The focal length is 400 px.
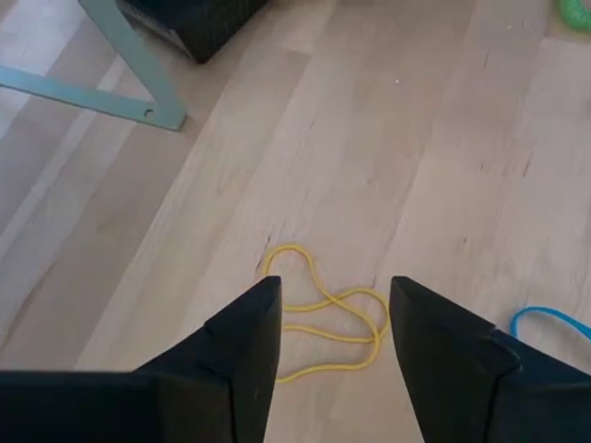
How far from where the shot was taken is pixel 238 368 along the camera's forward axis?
6.1 centimetres

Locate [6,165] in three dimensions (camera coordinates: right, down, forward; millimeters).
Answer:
(-202, -39, 277)

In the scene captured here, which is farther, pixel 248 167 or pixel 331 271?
pixel 248 167

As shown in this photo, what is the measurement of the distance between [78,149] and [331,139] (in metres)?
0.174

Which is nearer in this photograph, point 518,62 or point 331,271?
point 331,271

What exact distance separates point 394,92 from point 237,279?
0.507 ft

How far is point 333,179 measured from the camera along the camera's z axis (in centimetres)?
24.2

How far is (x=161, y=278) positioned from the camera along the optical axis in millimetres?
234

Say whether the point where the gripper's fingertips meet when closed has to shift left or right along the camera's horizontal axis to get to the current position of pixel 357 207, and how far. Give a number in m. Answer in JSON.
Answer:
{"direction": "right", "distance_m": 0.026}

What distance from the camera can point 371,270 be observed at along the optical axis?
220mm

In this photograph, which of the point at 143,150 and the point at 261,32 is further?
the point at 261,32

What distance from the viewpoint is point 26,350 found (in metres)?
0.230

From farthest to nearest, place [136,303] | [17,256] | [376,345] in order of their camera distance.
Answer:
[17,256], [136,303], [376,345]

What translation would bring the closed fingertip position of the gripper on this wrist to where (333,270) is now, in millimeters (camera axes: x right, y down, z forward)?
(10, 7, 114)

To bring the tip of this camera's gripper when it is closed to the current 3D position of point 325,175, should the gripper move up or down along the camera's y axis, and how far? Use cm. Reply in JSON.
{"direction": "up", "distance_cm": 4.8}

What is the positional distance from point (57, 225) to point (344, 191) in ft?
0.605

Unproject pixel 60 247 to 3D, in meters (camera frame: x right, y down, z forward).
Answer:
(-0.148, 0.017, 0.250)

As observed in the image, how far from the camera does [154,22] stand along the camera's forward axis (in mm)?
254

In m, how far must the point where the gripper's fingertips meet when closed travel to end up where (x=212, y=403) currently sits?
0.064

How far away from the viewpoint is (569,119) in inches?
9.27

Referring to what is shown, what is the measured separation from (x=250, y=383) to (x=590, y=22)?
30.9 cm

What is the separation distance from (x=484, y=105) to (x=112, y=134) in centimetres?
24.5

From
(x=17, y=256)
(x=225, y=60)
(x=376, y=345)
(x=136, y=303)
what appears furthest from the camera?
(x=225, y=60)

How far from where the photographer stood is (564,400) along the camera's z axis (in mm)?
45

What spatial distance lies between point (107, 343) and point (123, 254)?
0.053 meters

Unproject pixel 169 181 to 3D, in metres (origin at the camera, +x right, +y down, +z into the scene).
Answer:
(-0.081, -0.026, 0.256)

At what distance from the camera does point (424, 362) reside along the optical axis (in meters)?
0.083
